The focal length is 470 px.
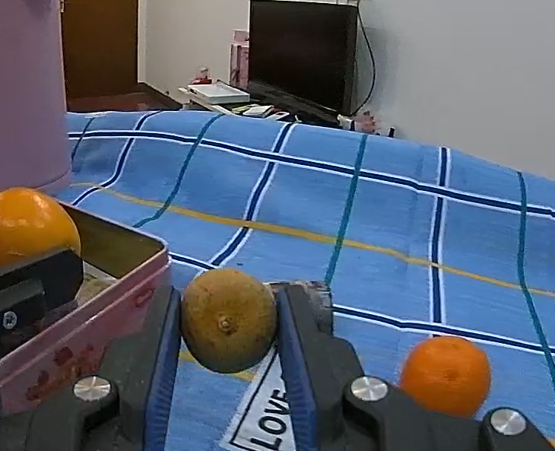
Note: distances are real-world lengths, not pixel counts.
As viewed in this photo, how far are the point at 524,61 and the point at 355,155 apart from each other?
3.837 feet

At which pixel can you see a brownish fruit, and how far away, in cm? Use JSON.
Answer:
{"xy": [229, 319], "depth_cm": 11.1}

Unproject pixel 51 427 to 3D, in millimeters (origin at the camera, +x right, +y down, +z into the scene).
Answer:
(-36, 35, 66)

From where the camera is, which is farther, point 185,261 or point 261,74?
point 261,74

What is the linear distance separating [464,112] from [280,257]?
137.3 cm

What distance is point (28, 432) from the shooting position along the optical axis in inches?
2.56

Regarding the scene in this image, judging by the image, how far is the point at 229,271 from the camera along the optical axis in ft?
0.394

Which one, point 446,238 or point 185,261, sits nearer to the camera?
point 185,261

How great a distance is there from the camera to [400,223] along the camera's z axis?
0.385 m

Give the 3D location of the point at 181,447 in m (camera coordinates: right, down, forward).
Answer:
(-0.040, 0.101, 0.191)

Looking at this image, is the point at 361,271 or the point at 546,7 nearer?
the point at 361,271

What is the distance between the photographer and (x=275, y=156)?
0.431 metres

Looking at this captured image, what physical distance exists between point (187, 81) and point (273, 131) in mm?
3189

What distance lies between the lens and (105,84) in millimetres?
4178

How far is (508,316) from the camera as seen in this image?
294mm

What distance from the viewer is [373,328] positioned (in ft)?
0.926

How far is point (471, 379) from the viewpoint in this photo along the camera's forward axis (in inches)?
7.98

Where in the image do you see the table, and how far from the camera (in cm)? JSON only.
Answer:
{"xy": [486, 234], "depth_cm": 36.8}

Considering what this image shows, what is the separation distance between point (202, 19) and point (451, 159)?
118.83 inches
